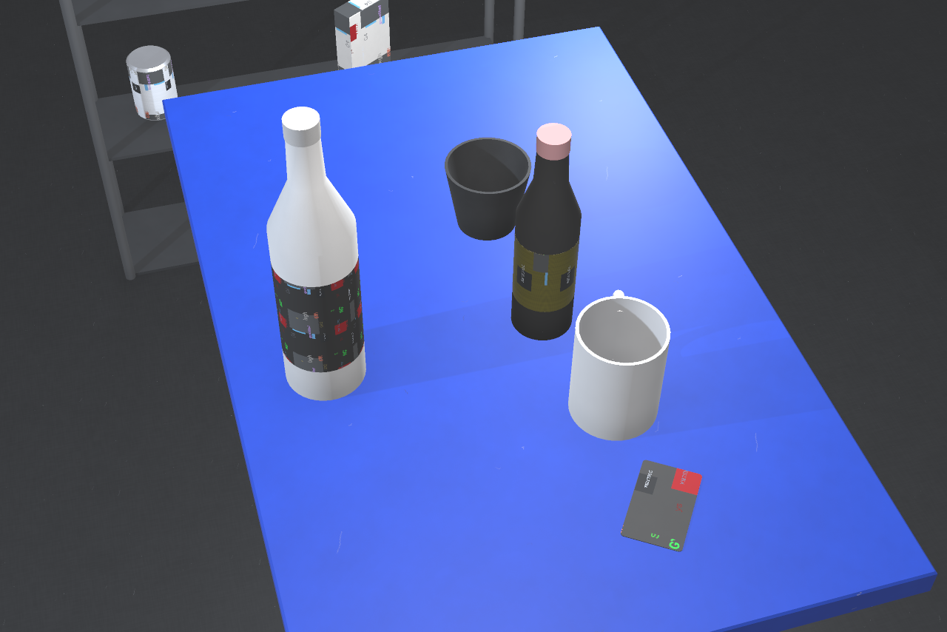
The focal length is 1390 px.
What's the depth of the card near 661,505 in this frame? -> 1.21 m
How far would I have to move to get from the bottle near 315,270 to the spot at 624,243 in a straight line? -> 0.40 m
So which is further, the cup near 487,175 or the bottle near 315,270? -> The cup
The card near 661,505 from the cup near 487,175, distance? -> 0.43 m
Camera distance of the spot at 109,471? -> 2.22 m
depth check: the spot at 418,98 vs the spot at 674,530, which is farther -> The spot at 418,98
